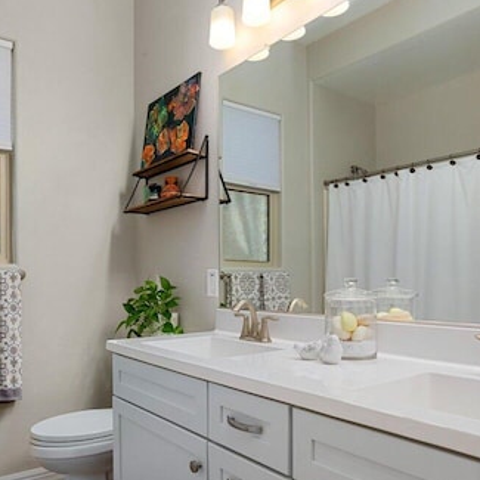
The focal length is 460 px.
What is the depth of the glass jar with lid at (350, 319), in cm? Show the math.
Edge pixels: (351, 278), (352, 360)
True size: about 24.7 cm
Size in pixels = sqrt((352 - 351)^2 + (360 - 278)^2) = 82 px
Distance = focal length * true size / size in pixels = 460 * 24.7 / 82 = 138.6 cm
